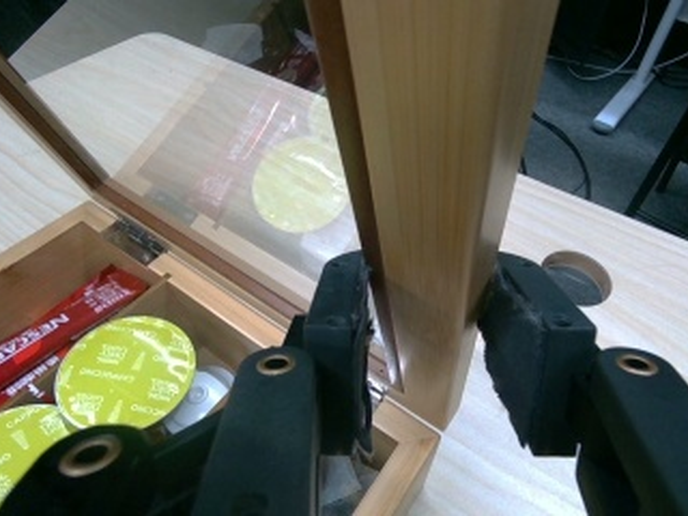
Checking pixel (x=433, y=203) against pixel (x=20, y=413), the one with less depth is pixel (x=433, y=203).
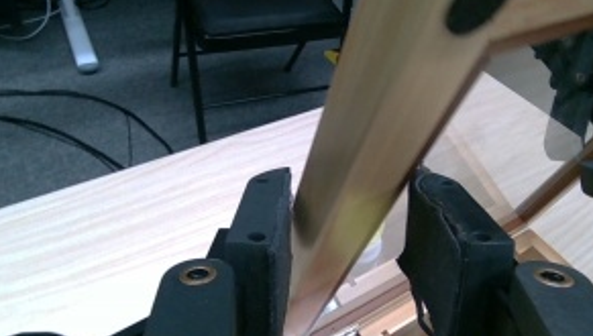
Checking pixel (x=286, y=102) against pixel (x=17, y=294), the one with less depth is pixel (x=17, y=294).
